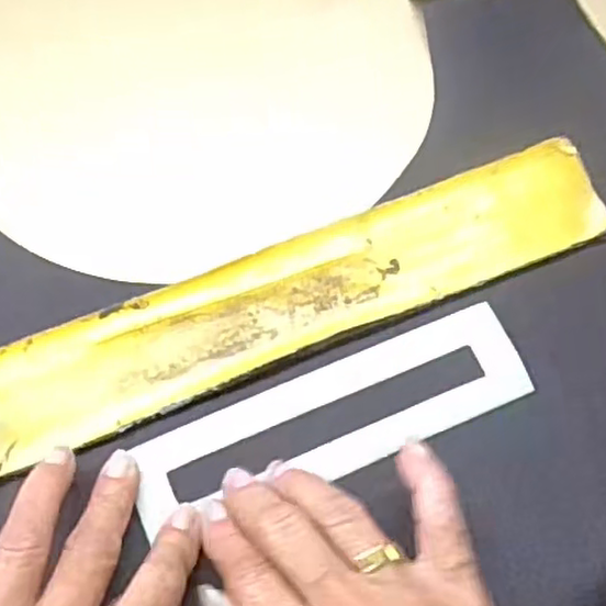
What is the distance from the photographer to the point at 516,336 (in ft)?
0.967

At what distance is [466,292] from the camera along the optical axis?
11.81 inches

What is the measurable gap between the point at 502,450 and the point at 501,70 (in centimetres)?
17.4

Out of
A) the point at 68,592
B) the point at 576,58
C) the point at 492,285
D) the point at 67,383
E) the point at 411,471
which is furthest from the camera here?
the point at 576,58

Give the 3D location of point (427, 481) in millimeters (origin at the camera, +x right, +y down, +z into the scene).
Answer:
(41, 59, 238)

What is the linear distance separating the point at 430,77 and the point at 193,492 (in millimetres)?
210

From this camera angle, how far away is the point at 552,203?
1.024 ft

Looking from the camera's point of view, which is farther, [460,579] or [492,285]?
[492,285]

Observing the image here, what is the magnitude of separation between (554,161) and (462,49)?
0.071 meters

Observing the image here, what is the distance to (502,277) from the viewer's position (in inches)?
11.91

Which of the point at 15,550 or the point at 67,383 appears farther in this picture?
the point at 67,383

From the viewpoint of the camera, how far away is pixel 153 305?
0.286 meters

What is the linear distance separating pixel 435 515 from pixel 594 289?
0.129m

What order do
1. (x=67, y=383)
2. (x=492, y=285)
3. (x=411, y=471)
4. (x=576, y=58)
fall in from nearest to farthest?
1. (x=411, y=471)
2. (x=67, y=383)
3. (x=492, y=285)
4. (x=576, y=58)

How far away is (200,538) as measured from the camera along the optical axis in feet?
0.826

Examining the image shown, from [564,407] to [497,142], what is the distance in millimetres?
120

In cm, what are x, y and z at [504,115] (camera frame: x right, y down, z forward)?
(8.9, -8.2, 33.6)

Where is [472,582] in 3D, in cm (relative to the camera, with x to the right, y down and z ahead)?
(5.3, 8.7, 22.3)

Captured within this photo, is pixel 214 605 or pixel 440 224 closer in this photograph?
pixel 214 605

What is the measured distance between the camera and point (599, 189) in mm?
322

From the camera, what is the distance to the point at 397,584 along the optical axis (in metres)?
0.216

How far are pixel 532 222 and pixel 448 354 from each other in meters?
0.067

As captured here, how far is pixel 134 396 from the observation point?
0.274m
